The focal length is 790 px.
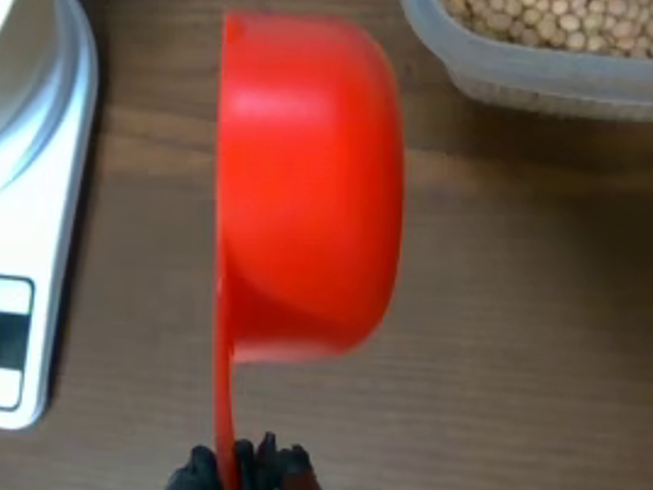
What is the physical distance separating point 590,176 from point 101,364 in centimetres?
21.5

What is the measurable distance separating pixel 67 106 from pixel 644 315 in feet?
0.811

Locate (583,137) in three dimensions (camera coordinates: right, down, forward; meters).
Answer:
(0.102, -0.043, 0.336)

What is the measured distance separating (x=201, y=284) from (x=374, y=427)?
92mm

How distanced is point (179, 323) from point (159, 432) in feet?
0.150

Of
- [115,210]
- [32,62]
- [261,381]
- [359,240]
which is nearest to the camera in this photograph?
[359,240]

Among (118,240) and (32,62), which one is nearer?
(32,62)

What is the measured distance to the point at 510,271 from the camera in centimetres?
32.5

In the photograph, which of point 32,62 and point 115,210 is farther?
point 115,210

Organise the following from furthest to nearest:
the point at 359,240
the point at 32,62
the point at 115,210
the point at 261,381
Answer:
the point at 115,210 > the point at 261,381 > the point at 32,62 > the point at 359,240

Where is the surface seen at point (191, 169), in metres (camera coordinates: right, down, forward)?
(-0.061, -0.033, 0.346)

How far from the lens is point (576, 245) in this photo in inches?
12.82

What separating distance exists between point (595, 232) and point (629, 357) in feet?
0.162

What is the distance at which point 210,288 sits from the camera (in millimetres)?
332

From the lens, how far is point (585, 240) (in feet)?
1.069

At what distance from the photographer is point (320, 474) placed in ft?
1.017

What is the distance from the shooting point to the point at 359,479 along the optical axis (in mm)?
309

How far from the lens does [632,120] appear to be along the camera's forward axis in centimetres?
33.0

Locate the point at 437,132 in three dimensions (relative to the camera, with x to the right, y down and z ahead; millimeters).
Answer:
(45, -47, 342)

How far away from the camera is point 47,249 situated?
12.54 inches

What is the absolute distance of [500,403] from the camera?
1.024 feet

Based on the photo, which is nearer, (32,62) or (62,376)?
(32,62)
